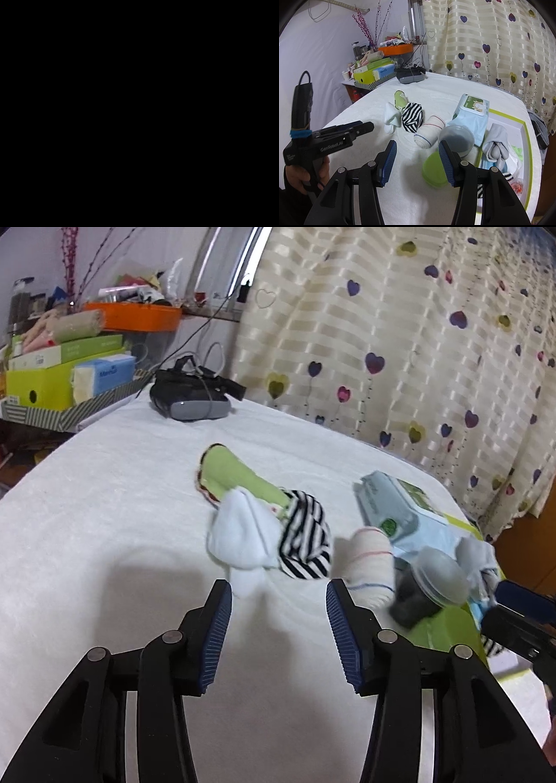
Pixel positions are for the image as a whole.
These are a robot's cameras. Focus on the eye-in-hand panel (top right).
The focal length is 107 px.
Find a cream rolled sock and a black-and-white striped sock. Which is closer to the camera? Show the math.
Cream rolled sock: pixel (429, 131), depth ≈ 22.1 cm
Black-and-white striped sock: pixel (412, 117), depth ≈ 27.7 cm
Compare the depths: 22.1 < 27.7
Closer to the camera: cream rolled sock
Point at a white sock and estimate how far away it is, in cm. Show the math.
Position in the image: (390, 117)
Edge pixels: (392, 133), (392, 104)
Apparent size = 133 − 104 = 29 px
Physical size ≈ 7.7 cm
Depth = focal length × physical size ÷ apparent size = 107 × 7.7 ÷ 29 = 28.4 cm
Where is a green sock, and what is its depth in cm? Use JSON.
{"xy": [400, 100], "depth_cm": 31.7}
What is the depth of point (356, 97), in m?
1.043
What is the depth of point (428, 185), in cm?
17.1
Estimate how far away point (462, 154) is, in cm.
15.9
